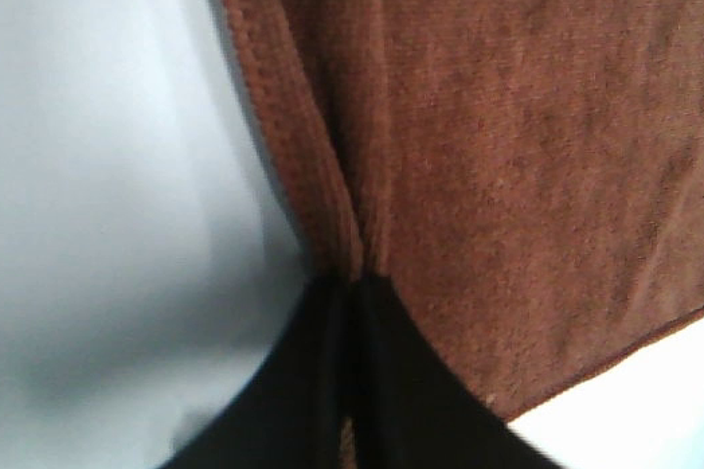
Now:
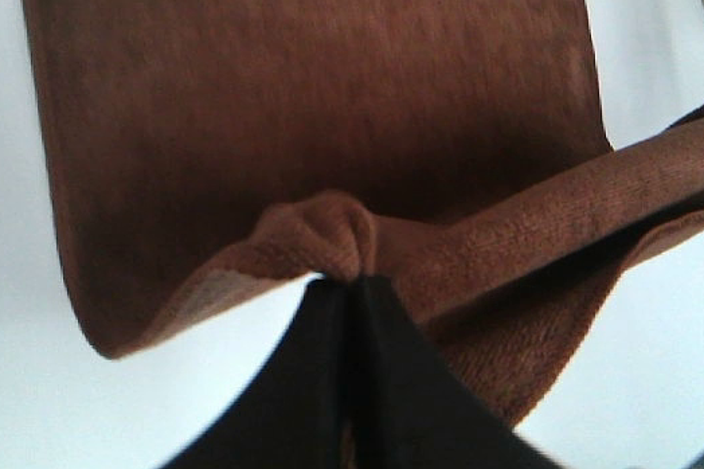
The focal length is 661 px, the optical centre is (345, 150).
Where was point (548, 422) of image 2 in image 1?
out of view
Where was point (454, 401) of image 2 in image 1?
on the gripper
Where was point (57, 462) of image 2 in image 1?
out of view
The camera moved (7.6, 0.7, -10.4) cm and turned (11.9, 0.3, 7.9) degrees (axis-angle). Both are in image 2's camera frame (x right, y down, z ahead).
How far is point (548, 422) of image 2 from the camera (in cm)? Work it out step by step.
Same point in image 1: out of view, so can't triangulate
Estimated depth ≈ 36.2 cm
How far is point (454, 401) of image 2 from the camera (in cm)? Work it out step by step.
Same point in image 1: it moves with the camera, so can't triangulate
Estimated depth ≈ 7.8 cm
